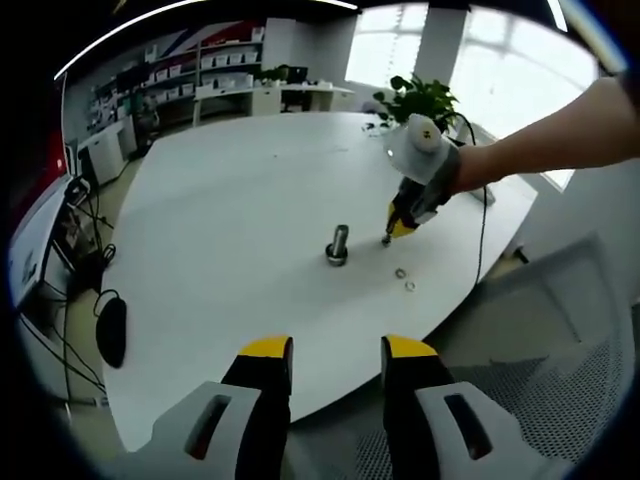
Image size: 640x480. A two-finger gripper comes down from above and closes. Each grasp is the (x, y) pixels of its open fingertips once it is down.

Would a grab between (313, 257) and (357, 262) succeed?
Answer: No

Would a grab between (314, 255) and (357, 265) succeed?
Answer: No

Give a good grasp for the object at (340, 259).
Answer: [[323, 243], [354, 246]]

